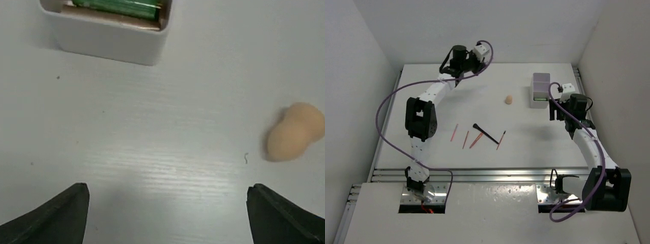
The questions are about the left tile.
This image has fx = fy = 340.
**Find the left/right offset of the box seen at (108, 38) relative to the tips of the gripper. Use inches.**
I'd say 1.8 in to the left.

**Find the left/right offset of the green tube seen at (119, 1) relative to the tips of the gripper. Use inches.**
I'd say 1.5 in to the left.

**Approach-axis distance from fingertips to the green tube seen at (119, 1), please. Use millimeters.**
I'd say 180 mm.

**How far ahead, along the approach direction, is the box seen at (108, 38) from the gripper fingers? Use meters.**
Approx. 0.150 m.

